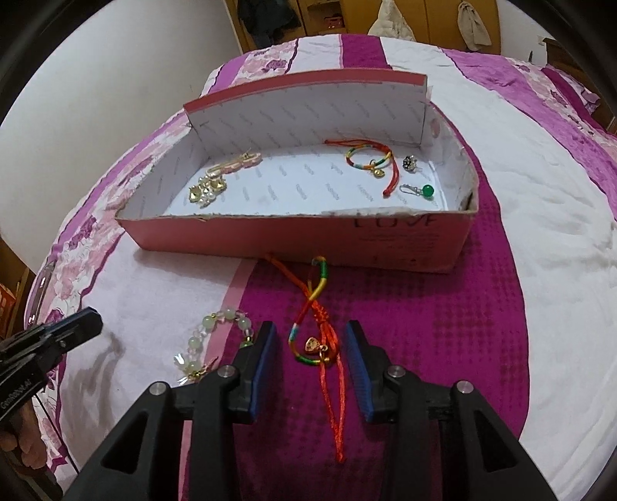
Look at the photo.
Prompt: Give the range difference of the spot at x=162, y=304 relative to the spot at x=454, y=239.
a. 3.3 in
b. 1.9 in
Response: b

Prompt: I'd like the distance from the camera to the spot at x=321, y=438.
a. 29.7 in
b. 3.5 in
c. 7.1 in
d. 14.6 in
Response: b

Prompt: Is the spot at x=252, y=150 farther from the camera than the spot at x=495, y=318, or is it the other way around?
a. the spot at x=252, y=150
b. the spot at x=495, y=318
Response: a

Prompt: Which object lies further away from the lens, the spot at x=276, y=359 or the spot at x=131, y=163?
a. the spot at x=131, y=163
b. the spot at x=276, y=359
Response: a

Prompt: What's the straight distance from the spot at x=454, y=239 over to the spot at x=252, y=150?
a. 14.7 in
b. 9.7 in
Response: b

